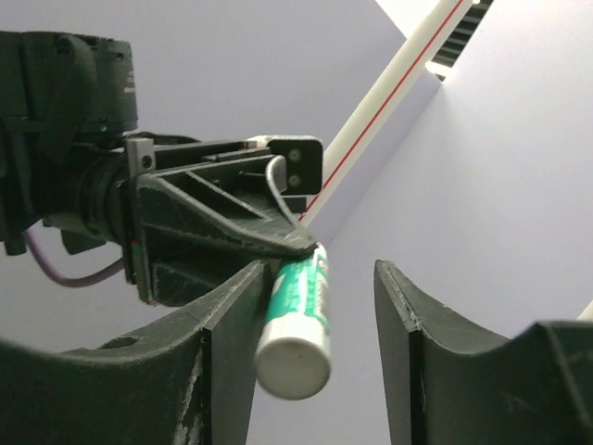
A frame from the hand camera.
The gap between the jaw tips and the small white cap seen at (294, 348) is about 0.053 m.
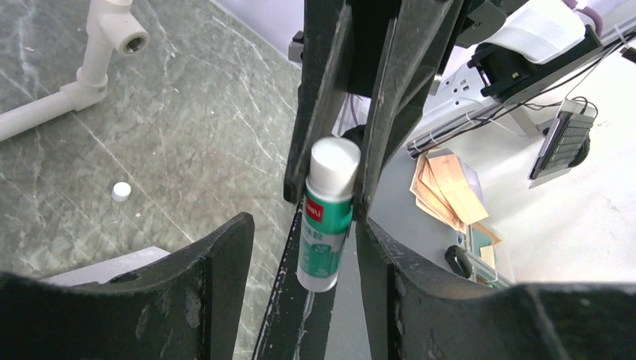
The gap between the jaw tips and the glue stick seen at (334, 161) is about 0.050 m.
